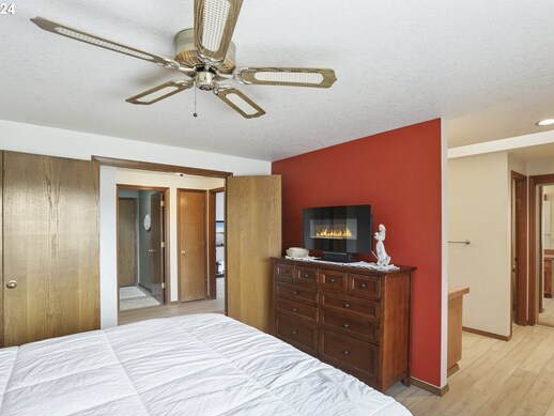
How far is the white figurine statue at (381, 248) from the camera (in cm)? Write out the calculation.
Endpoints: (379, 224), (386, 267)
True size ≈ 39.4 cm
Size in pixels = √((386 − 379)² + (267 − 224)²) = 44 px
Focal length ≈ 320 px
Distance = focal length × true size / size in pixels = 320 × 39.4 / 44 = 286.5 cm
